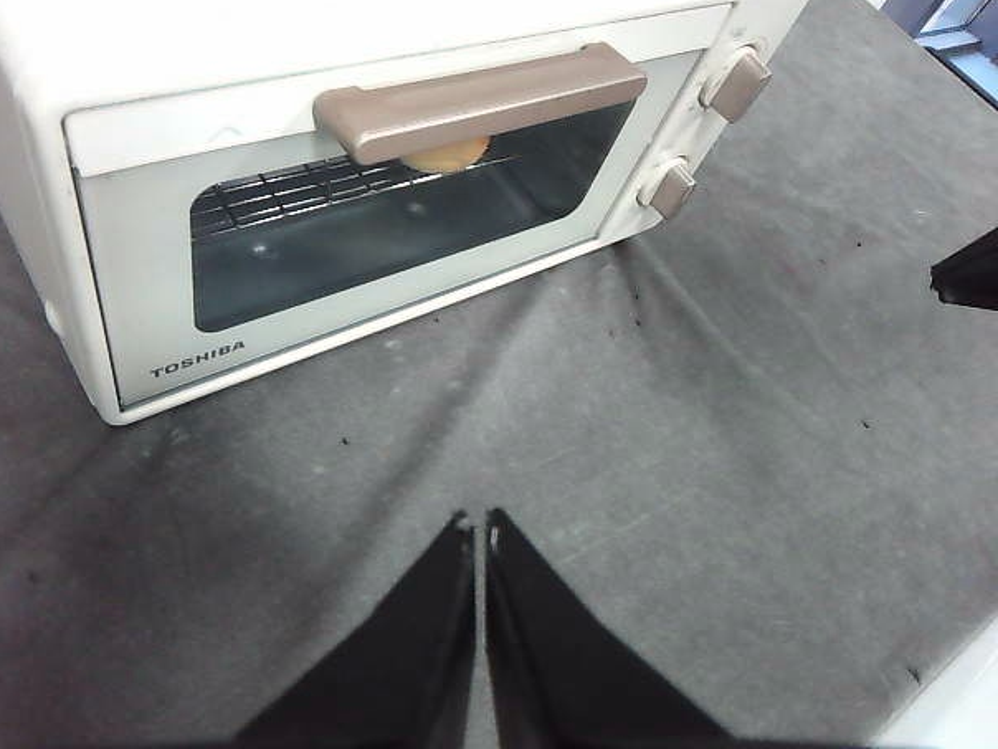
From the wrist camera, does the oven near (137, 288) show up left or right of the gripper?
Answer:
Left.
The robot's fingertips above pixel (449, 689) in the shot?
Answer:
Yes.
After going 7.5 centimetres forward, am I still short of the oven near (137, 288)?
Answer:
yes
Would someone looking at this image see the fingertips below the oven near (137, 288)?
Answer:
Yes.
